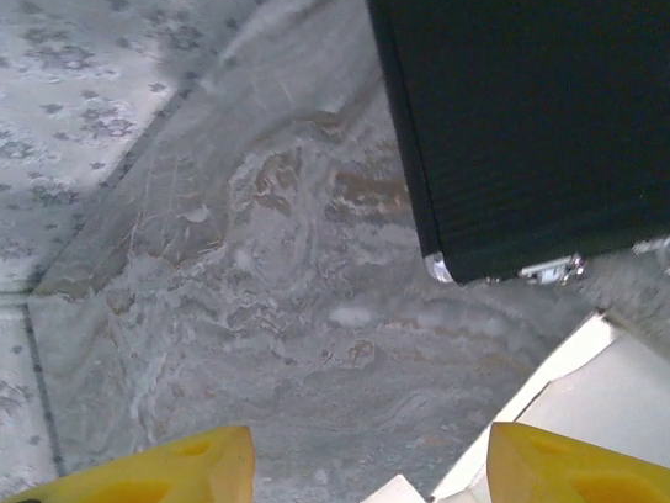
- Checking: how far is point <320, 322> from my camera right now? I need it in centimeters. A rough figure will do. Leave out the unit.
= 34
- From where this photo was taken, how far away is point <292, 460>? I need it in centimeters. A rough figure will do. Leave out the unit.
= 34
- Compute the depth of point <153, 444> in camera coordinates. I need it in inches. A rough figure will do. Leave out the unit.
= 18
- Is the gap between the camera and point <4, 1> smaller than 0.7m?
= Yes
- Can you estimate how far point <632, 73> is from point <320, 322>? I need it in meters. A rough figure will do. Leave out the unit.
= 0.23
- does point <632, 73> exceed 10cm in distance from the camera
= Yes
